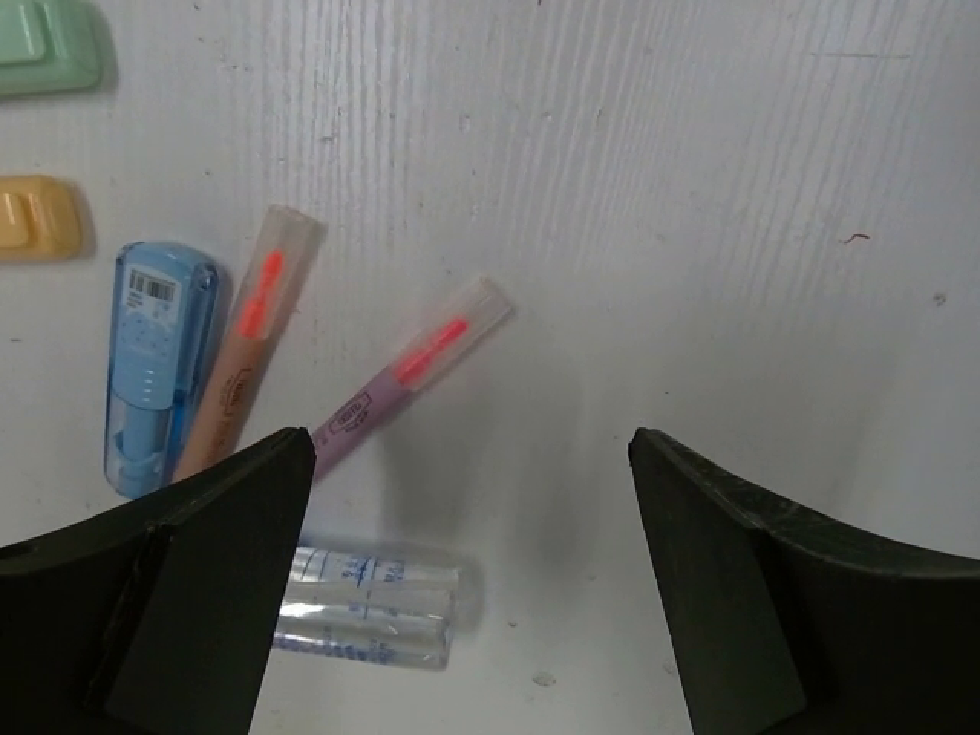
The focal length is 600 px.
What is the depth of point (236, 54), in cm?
16.0
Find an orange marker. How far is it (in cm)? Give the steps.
Position in the image: (236, 377)
Opposite edges: (224, 341), (267, 356)
Size in pixels = √((267 - 224)² + (356 - 341)²) = 46 px
Actual size ≈ 1.4 cm
Distance = focal length · actual size / size in pixels = 600 · 1.4 / 46 = 18.3 cm
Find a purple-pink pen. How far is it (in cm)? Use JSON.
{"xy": [409, 372], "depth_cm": 18.1}
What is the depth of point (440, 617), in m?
0.190
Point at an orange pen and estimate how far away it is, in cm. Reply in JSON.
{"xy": [245, 345], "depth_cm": 17.6}
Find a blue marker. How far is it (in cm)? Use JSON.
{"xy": [155, 362], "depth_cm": 17.5}
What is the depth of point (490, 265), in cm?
17.4
